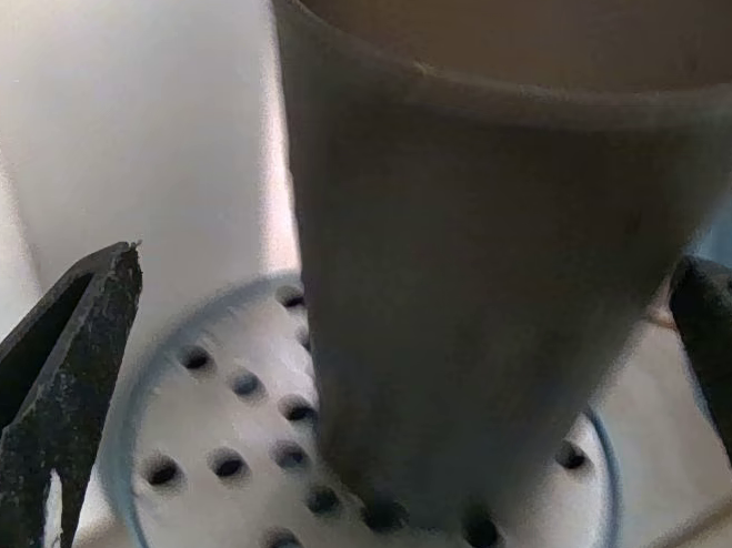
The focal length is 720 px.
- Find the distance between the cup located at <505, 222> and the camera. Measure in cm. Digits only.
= 9.9
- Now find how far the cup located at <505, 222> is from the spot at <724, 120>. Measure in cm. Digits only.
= 2.9
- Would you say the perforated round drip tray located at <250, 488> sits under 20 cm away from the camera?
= yes
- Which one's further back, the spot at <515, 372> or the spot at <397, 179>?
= spot at <515, 372>
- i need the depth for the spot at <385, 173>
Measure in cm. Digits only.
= 10.3
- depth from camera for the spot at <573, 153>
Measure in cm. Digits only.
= 8.9
